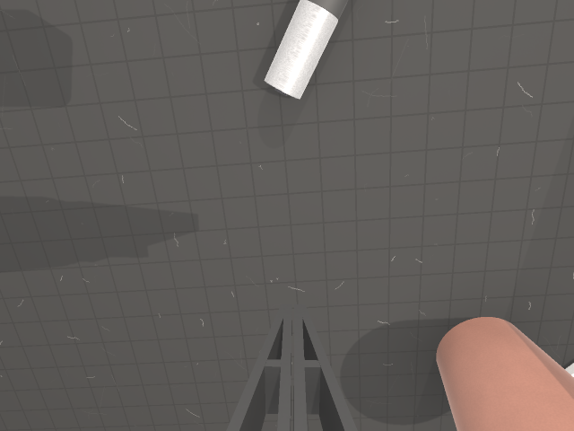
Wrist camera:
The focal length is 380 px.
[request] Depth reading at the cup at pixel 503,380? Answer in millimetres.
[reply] 173
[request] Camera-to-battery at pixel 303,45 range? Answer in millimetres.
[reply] 156
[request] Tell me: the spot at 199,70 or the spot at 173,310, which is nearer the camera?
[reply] spot at 199,70
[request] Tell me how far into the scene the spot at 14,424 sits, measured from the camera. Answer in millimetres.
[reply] 264
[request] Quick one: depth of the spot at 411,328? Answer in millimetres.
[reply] 225
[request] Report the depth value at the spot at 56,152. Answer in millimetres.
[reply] 194
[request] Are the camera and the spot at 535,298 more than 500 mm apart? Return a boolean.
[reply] false
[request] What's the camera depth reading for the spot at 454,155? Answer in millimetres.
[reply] 188
